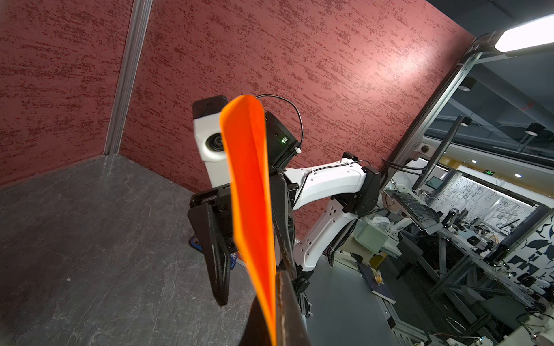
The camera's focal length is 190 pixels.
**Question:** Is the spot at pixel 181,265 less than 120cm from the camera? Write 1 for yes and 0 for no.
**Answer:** 1

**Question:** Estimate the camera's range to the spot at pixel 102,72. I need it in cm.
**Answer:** It's about 62.0cm away.

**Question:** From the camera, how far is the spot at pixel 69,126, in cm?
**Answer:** The depth is 59.4cm.

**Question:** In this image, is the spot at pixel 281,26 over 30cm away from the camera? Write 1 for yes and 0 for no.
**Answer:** 1

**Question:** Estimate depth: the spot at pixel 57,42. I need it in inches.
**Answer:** Roughly 18.6in.

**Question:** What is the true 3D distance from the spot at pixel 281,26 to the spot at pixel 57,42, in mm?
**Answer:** Straight line: 601mm.

